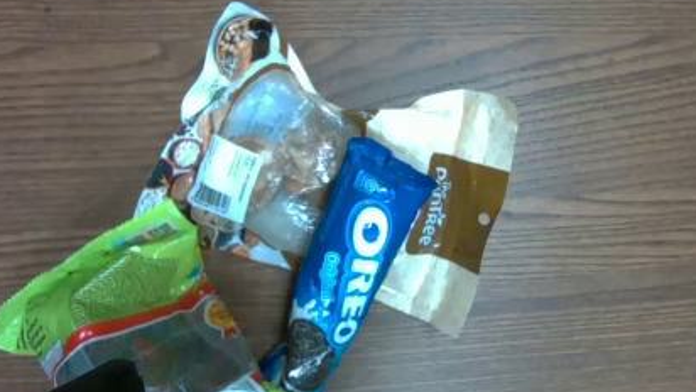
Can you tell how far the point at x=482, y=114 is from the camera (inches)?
about 13.1 inches

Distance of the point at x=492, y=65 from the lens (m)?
about 0.393 meters

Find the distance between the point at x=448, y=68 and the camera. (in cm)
about 39.3 centimeters

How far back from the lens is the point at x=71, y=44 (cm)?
about 39.0 centimeters

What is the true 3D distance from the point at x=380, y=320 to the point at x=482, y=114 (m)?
about 0.158 meters

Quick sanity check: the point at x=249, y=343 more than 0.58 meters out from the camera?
no

